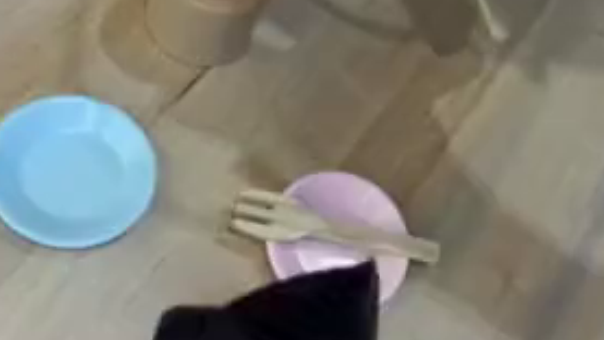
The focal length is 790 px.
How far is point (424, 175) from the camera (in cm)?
46.7
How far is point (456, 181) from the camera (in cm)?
47.3
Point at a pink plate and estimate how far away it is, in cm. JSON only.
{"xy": [347, 199], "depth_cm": 43.6}
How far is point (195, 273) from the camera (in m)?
0.403
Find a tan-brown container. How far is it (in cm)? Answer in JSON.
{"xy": [210, 33], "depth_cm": 40.9}
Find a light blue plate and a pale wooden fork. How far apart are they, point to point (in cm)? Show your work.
Light blue plate: at (70, 171), depth: about 39.4 cm
Pale wooden fork: at (273, 219), depth: about 40.8 cm
Offset in the image plane: about 10.1 cm
Depth offset = 40.8 - 39.4 = 1.4 cm
Total distance = sqrt(offset in the image plane^2 + depth offset^2) = sqrt(10.1^2 + 1.4^2) = 10.2 cm
